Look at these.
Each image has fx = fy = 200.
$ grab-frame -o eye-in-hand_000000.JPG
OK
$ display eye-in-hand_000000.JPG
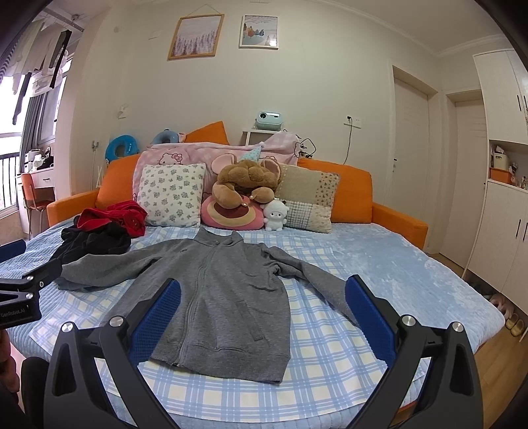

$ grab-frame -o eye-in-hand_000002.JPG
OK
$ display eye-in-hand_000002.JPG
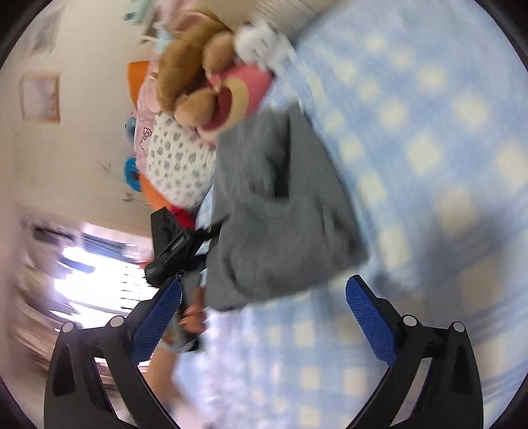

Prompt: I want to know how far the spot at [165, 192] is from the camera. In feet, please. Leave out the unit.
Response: 3

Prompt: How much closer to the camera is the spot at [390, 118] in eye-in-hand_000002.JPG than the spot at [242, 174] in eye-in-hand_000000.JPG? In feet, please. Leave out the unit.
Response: 3

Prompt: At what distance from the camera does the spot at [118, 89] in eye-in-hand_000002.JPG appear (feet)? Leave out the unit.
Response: 3

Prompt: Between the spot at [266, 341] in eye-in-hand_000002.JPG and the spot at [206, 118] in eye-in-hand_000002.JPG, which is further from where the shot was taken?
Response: spot at [206, 118] in eye-in-hand_000002.JPG

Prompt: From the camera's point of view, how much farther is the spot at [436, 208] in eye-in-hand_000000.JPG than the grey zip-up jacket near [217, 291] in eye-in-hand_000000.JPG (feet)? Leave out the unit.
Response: 4

